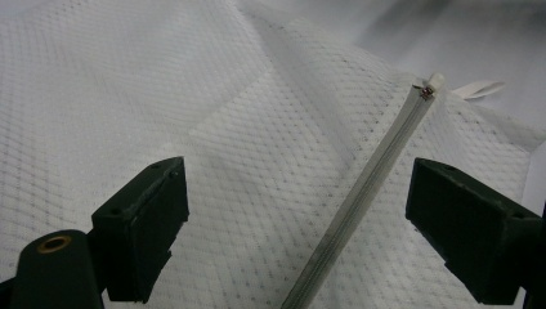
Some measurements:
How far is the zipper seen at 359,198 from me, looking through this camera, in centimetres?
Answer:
17 centimetres
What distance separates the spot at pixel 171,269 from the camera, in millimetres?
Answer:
147 millimetres
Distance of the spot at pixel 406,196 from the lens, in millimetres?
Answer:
172 millimetres
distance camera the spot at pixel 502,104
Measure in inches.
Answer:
8 inches
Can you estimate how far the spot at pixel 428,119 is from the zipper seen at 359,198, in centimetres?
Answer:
8 centimetres
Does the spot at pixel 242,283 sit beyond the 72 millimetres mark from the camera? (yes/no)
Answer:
yes
